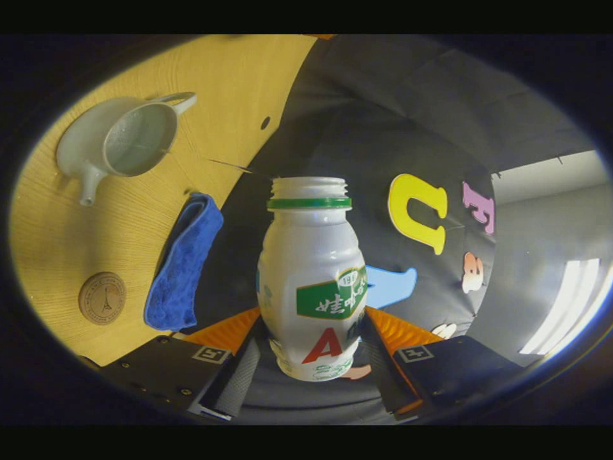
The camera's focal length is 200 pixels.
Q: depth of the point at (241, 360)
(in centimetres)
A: about 6.8 cm
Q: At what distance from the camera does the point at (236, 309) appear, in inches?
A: about 18.4 in
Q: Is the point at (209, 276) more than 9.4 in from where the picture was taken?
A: yes
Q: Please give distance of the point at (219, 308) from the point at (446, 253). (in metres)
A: about 0.800 m
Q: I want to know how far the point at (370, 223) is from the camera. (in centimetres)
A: about 56.4 cm
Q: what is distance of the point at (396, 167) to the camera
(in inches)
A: about 22.5 in
